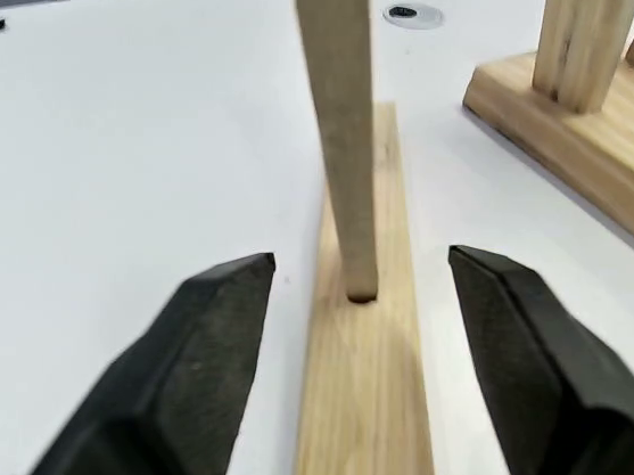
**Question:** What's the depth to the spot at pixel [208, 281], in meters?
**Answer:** 0.072 m

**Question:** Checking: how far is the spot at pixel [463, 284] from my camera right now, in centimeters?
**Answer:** 8.6 cm

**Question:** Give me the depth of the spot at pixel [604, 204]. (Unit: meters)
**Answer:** 0.178 m

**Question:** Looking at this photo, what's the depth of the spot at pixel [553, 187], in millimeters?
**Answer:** 195 mm

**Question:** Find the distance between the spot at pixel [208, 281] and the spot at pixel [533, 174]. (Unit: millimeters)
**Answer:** 206 mm

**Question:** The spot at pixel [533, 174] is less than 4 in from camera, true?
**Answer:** No

